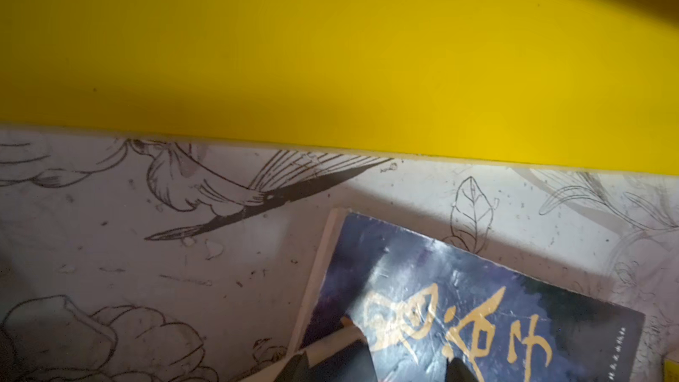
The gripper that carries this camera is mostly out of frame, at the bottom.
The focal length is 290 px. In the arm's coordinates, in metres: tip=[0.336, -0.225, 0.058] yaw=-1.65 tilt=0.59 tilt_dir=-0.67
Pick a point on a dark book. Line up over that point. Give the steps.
Dark book: pixel (545, 343)
Going straight down, the gripper lands at: (360, 357)
Offset right in the picture: about 0.111 m
Offset up in the picture: about -0.016 m, ignoring height (the point only appears above the landing spot because of the viewpoint)
Picture right, in the arm's axes = (cos(yaw), sin(yaw)) = (cos(-1.65), sin(-1.65)) = (-0.079, -0.997)
Picture up, in the arm's axes = (-sin(yaw), cos(yaw)) = (0.997, -0.079)
Move = offset right * picture right + offset up * picture up = 0.111 * (-0.079, -0.997) + (-0.016) * (0.997, -0.079) = (-0.025, -0.109) m
New position = tip + move = (0.336, -0.225) + (-0.025, -0.109) = (0.311, -0.334) m
Length of the move = sqrt((-0.025)^2 + (-0.109)^2) = 0.112 m
Already lined up (within 0.02 m)? 0.112 >= 0.02, so no
